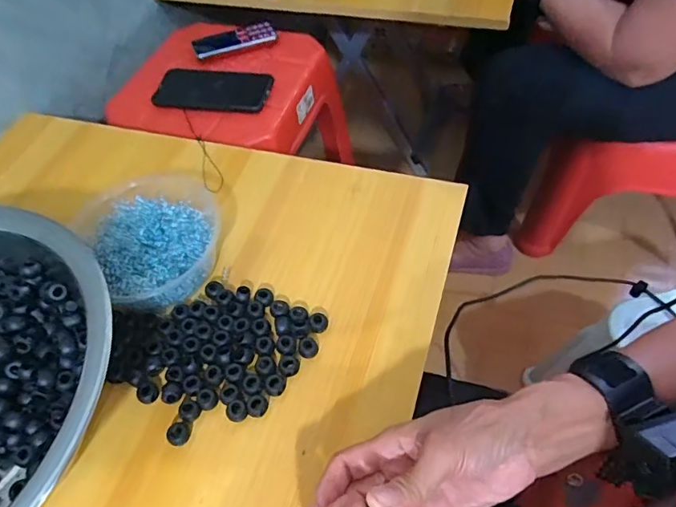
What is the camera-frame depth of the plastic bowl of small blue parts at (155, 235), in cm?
46.8
